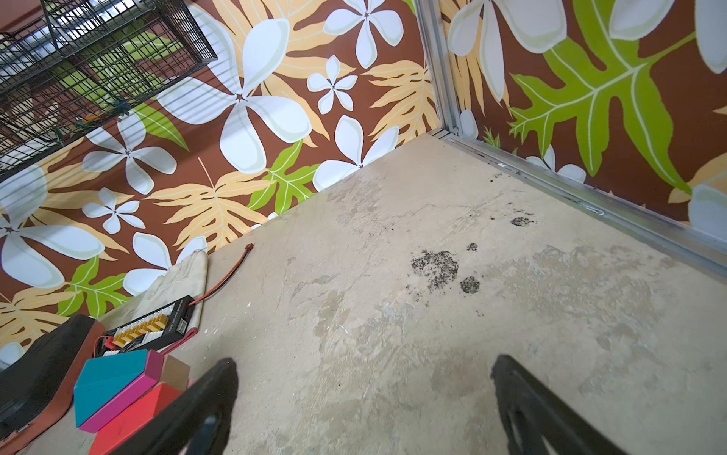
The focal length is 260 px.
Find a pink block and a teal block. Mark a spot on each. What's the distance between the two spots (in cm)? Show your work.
Pink block: pixel (147, 380), depth: about 22.3 cm
Teal block: pixel (109, 373), depth: about 21.5 cm
Difference in the image plane: about 2.7 cm
Depth difference = 22.3 - 21.5 = 0.8 cm
Distance = sqrt(difference in the image plane^2 + depth difference^2) = sqrt(2.7^2 + 0.8^2) = 2.8 cm
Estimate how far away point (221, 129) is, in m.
0.50
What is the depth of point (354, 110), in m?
0.54
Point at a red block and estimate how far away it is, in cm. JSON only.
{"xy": [140, 413], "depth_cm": 21.3}
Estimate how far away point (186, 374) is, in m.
0.26
